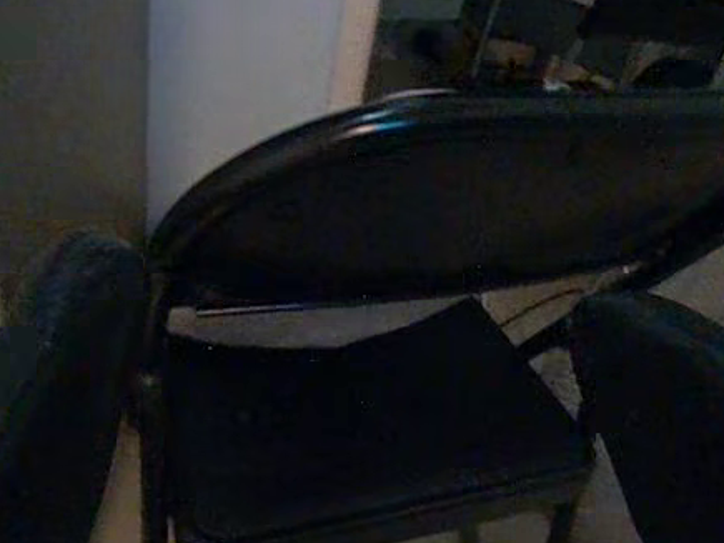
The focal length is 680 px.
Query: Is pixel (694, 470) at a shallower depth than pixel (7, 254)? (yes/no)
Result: Yes
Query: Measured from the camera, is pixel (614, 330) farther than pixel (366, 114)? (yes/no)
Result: No
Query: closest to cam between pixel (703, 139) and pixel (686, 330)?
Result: Pixel (686, 330)
